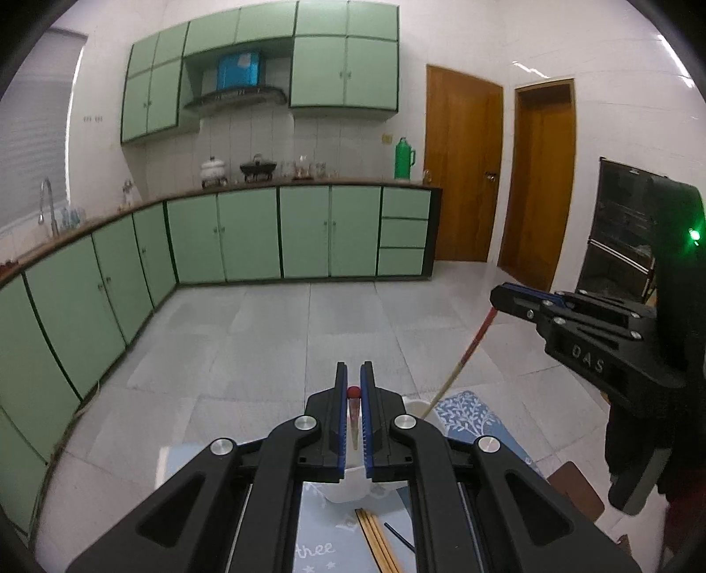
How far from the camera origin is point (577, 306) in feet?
0.47

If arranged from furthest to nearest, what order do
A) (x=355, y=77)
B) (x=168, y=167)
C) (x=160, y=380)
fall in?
(x=168, y=167)
(x=355, y=77)
(x=160, y=380)

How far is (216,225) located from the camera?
5.897 ft

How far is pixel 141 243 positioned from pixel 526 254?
3.36 m

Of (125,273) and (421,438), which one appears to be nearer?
(421,438)

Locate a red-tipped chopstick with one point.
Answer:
(354, 419)

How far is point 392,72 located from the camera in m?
1.46

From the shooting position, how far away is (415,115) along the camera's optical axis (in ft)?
6.61

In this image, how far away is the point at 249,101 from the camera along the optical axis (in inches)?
63.28

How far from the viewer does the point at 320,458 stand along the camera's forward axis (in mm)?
65

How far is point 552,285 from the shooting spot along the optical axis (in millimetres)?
1893

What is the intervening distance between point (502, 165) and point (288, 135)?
2.15 meters

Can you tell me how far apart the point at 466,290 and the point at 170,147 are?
3.02 metres

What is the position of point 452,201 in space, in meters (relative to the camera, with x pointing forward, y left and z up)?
(2.446, -0.992, 0.983)

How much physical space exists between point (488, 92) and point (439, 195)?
1.51 m

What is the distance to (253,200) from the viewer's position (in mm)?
1749

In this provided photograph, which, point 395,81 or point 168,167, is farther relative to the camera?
point 168,167

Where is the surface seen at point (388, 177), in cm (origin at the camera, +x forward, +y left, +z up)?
(228.3, -32.8, 111.8)
